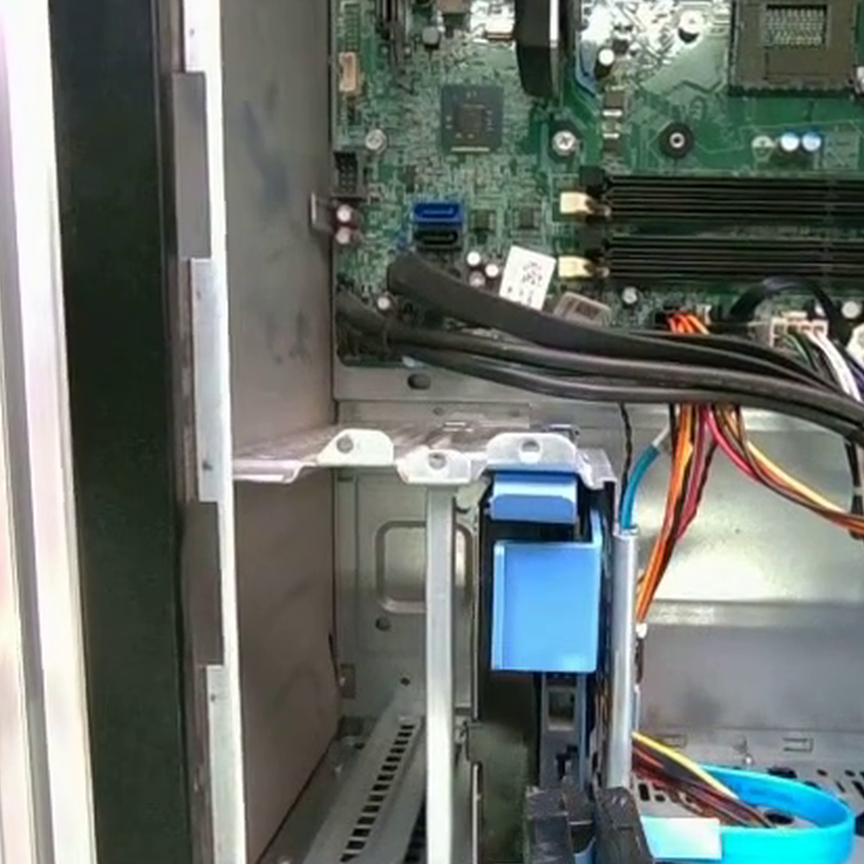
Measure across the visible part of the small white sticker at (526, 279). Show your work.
Real size ≈ 1.4 cm
Edge pixels: (518, 303), (535, 253)
Size in pixels = √((535 - 518)² + (303 - 253)²) = 53 px
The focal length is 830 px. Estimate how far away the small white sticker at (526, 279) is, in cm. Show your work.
Distance = focal length · real size / size in pixels = 830 · 1.4 / 53 = 21.9 cm
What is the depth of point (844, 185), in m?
0.282
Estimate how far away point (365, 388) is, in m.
0.310
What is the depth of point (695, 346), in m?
0.234
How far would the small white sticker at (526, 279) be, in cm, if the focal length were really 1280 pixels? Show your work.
Distance = focal length · real size / size in pixels = 1280 · 1.4 / 53 = 33.8 cm
